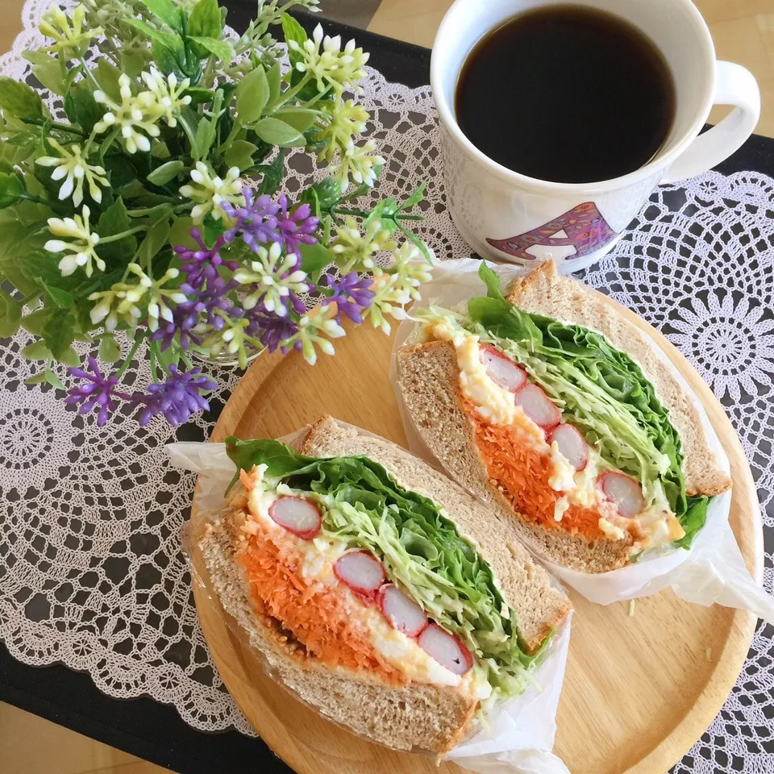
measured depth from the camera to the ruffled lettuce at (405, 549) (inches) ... 14.3
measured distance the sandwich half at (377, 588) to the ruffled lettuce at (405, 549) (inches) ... 0.6
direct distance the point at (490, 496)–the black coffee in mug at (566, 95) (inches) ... 5.7
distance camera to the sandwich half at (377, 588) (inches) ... 14.2
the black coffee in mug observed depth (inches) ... 14.7
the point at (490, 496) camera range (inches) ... 15.1
